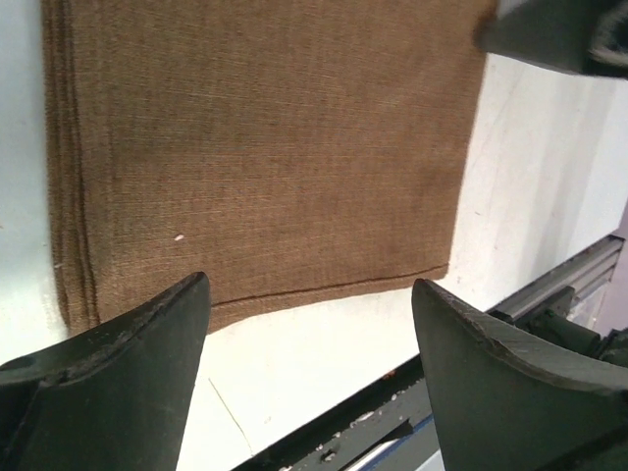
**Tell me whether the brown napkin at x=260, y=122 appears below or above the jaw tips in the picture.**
above

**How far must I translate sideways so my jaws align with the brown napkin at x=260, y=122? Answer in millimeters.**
21 mm left

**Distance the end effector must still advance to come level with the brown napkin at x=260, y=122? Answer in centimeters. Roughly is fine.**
approximately 7 cm

